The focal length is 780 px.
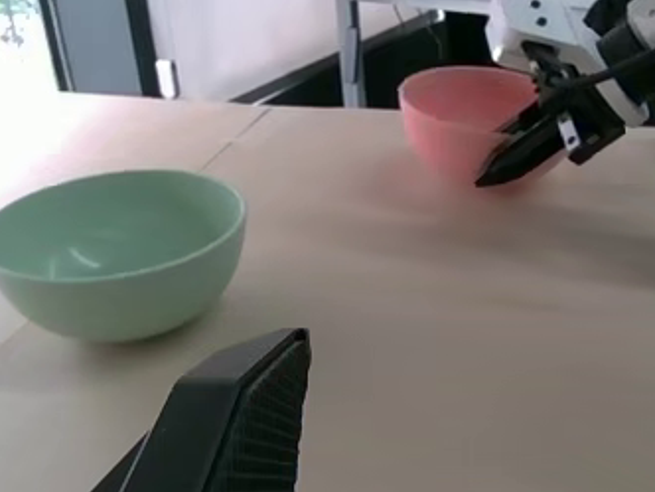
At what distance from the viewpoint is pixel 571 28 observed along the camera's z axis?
47.4cm

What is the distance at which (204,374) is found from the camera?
8.6 centimetres

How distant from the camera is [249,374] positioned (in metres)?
0.08

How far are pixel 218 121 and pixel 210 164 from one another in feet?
0.35

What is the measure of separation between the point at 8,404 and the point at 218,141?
0.36m

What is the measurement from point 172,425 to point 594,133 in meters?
0.42

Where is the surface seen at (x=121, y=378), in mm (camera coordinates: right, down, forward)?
(-98, 64, 387)

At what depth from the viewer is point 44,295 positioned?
1.187 ft

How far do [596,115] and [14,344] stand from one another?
0.34m

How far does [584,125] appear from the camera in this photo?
0.45 meters

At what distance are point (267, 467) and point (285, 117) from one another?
2.167 ft

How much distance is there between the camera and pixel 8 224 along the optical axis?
425mm

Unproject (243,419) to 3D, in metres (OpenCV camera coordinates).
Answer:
(-0.008, 0.017, 0.076)

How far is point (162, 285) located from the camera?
1.190ft

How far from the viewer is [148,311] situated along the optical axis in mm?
371

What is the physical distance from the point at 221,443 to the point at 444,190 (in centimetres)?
47.2

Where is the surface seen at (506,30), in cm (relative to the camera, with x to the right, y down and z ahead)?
(11.3, -13.6, 48.7)

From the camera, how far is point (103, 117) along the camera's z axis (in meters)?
0.78
